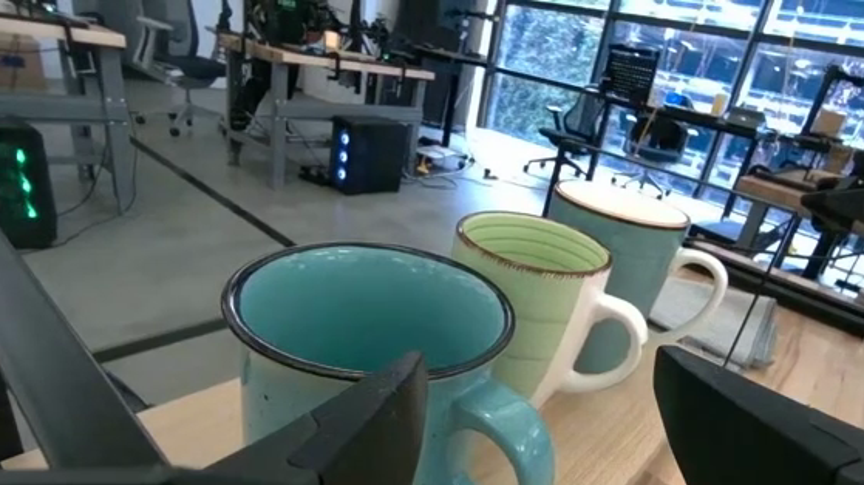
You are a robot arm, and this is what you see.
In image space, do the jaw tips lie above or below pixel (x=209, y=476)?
above
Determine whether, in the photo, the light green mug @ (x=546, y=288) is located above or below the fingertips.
above
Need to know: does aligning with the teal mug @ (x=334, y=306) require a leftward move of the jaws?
yep
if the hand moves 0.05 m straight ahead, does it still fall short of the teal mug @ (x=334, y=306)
yep
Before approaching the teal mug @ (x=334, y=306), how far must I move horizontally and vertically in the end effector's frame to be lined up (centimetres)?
left: 8.2, down: 3.2
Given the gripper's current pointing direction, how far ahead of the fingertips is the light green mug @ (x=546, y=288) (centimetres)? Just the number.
13.4
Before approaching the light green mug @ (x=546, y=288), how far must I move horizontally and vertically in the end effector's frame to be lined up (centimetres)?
right: 1.6, down: 3.1
